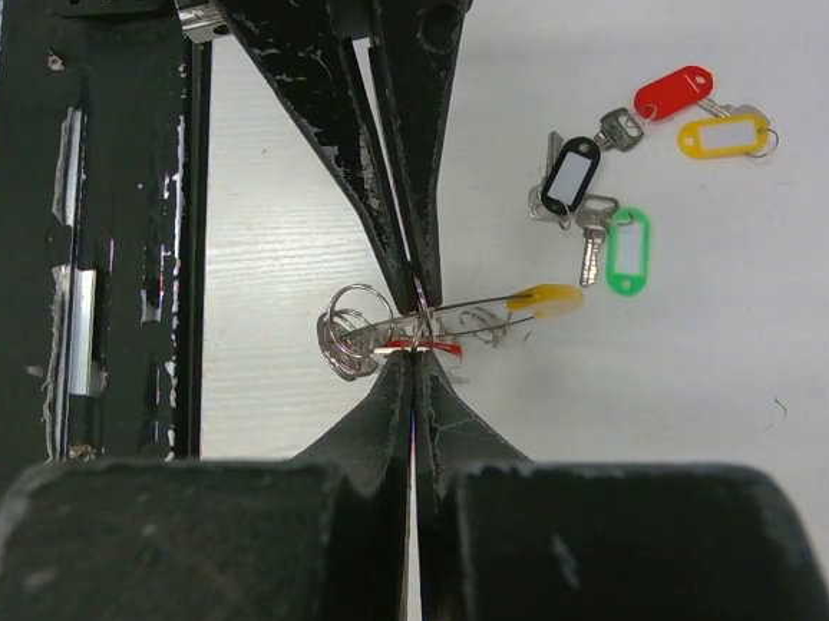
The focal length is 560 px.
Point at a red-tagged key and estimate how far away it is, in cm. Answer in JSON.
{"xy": [677, 91], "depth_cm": 31.3}
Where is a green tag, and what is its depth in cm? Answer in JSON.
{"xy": [630, 227], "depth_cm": 30.6}
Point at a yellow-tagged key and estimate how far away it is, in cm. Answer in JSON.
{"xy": [742, 134], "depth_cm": 31.2}
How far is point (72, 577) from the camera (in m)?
0.031
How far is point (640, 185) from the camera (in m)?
0.310
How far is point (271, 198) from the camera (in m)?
0.318
